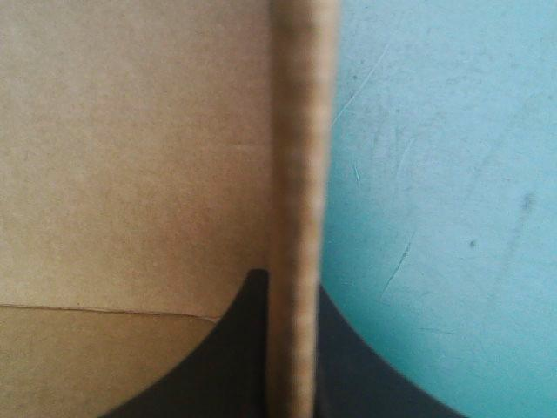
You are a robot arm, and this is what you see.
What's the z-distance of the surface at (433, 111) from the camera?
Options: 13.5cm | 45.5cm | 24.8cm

24.8cm

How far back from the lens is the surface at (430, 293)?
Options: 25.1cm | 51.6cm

25.1cm

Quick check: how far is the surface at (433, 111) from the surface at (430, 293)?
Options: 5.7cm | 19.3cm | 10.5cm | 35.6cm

10.5cm

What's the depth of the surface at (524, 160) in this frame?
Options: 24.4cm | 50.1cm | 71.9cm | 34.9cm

24.4cm

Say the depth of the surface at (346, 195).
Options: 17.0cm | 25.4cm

25.4cm

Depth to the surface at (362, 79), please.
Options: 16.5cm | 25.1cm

25.1cm

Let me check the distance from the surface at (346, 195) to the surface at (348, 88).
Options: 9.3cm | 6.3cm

6.3cm

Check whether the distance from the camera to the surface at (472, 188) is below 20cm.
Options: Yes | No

No

